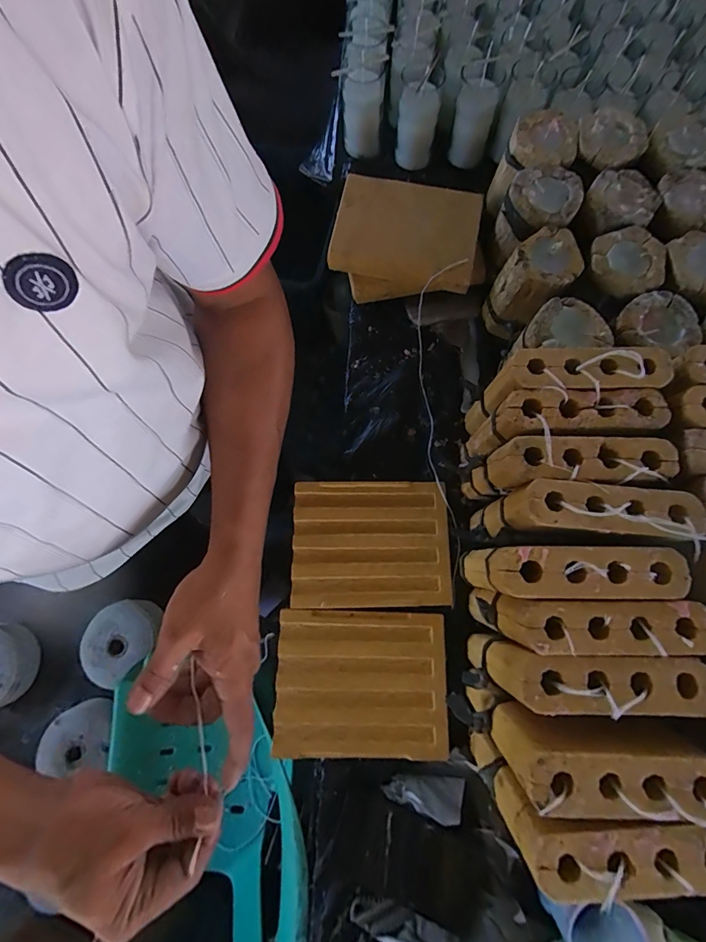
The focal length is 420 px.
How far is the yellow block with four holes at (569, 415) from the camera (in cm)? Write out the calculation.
Opposite edges: (489, 420), (670, 409)
Real size ≈ 19.0 cm
Apparent size = √((670 - 489)² + (420 - 409)²) = 181 px
Depth = focal length × real size / apparent size = 420 × 19.0 / 181 = 44.1 cm
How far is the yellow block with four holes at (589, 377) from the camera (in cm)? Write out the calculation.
Opposite edges: (483, 392), (673, 365)
Real size ≈ 21.8 cm
Apparent size = √((673 - 483)² + (392 - 365)²) = 192 px
Depth = focal length × real size / apparent size = 420 × 21.8 / 192 = 47.7 cm
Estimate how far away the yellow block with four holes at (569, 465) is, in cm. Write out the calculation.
Opposite edges: (483, 465), (678, 453)
Real size ≈ 20.4 cm
Apparent size = √((678 - 483)² + (465 - 453)²) = 195 px
Depth = focal length × real size / apparent size = 420 × 20.4 / 195 = 43.9 cm
